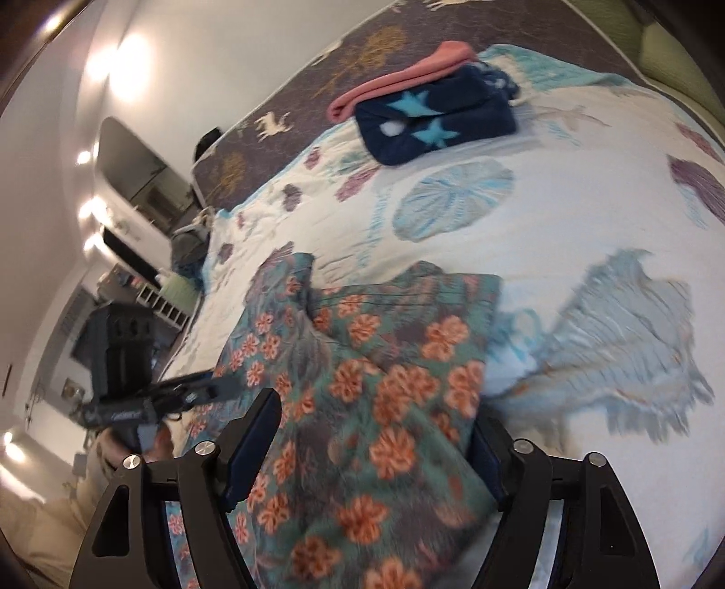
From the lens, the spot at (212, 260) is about 1.175 meters away.
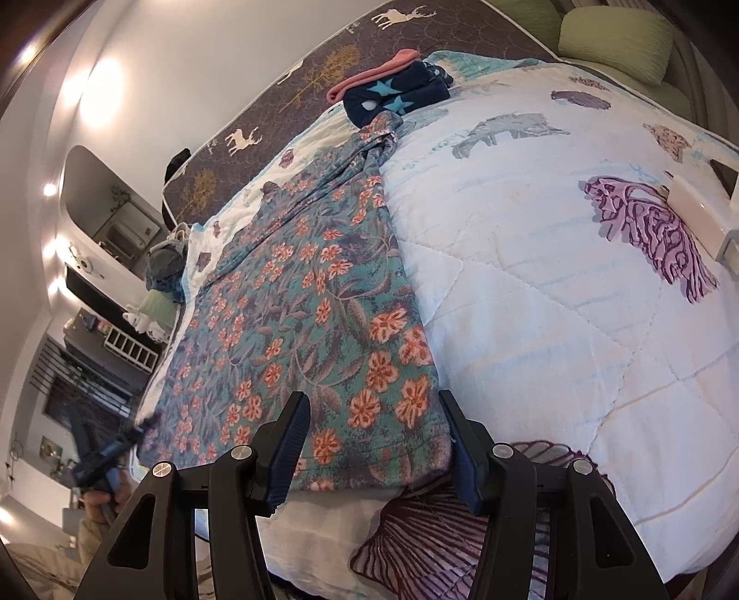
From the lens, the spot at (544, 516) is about 0.064 meters away.
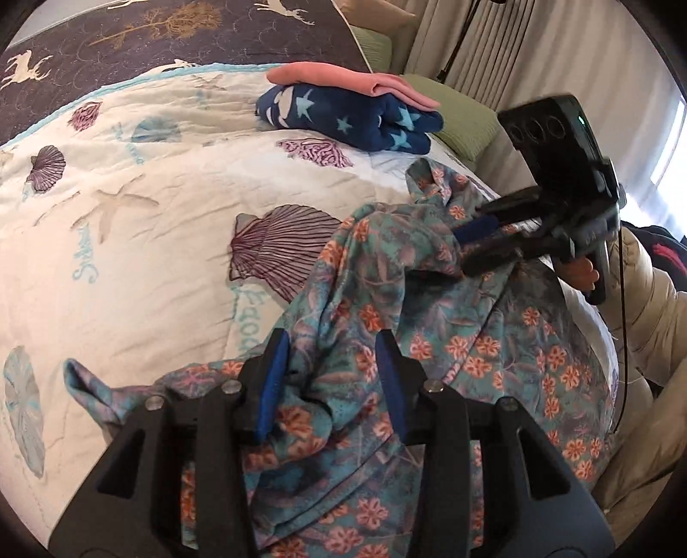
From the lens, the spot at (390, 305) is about 0.137 meters away.
